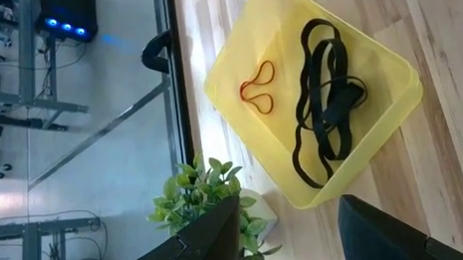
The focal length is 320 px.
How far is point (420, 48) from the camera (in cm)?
33.9
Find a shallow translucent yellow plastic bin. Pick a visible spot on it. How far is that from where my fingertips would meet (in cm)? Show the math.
Where the fingertips would meet: at (296, 212), depth ≈ 11.0 cm
Shallow translucent yellow plastic bin: at (278, 10), depth ≈ 44.9 cm
Ahead = object depth − fingertip depth = 44.9 − 11.0 = 33.9 cm
Right of the fingertips ≈ 0.7 cm
Down from the fingertips ≈ -22.3 cm
Total distance = √(ahead² + right² + down²) = √(33.9² + 0.7² + (-22.3)²) = 40.6 cm
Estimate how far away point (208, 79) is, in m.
0.482
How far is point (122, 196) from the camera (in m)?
2.672
